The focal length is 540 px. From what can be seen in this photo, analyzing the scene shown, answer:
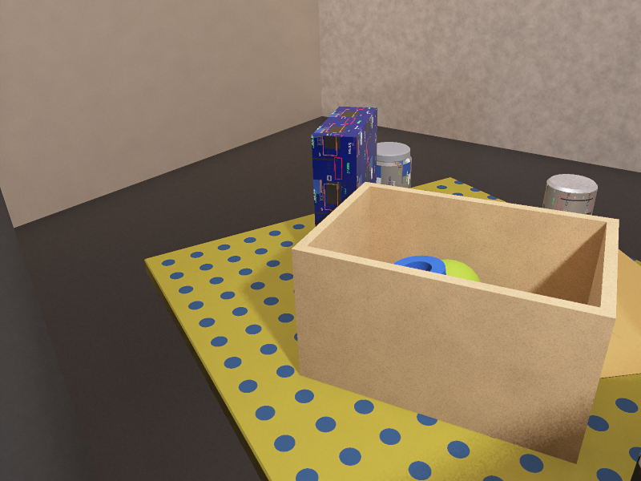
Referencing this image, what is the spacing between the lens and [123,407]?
186.1cm

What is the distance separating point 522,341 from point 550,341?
2.4 centimetres

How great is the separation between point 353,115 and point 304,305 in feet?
1.201

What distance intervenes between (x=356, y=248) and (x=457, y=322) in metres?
0.219

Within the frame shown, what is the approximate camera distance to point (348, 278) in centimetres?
54.3

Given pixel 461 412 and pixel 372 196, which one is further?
pixel 372 196

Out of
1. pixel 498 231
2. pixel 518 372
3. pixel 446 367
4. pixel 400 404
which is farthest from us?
pixel 498 231

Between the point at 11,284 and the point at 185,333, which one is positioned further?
the point at 185,333

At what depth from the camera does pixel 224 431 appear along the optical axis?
1.752 meters

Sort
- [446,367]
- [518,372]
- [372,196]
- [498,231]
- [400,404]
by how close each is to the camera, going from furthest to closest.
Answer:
1. [372,196]
2. [498,231]
3. [400,404]
4. [446,367]
5. [518,372]

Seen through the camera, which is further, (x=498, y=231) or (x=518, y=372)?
(x=498, y=231)

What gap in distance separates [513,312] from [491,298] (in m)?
0.022

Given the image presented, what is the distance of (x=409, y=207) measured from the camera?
27.15 inches

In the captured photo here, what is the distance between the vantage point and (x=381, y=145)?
1.027m

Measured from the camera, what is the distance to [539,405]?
0.506 meters

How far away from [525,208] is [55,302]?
92.45 inches

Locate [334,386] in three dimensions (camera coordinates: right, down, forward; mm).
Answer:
(16, 167, 620)

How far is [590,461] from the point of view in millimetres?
520

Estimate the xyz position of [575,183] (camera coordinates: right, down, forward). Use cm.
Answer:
(39.8, -8.9, 84.3)

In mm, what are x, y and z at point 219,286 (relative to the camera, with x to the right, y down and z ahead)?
(-152, 70, 819)

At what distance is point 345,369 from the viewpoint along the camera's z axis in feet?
1.970

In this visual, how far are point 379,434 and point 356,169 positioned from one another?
1.178ft

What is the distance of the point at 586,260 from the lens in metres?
0.618
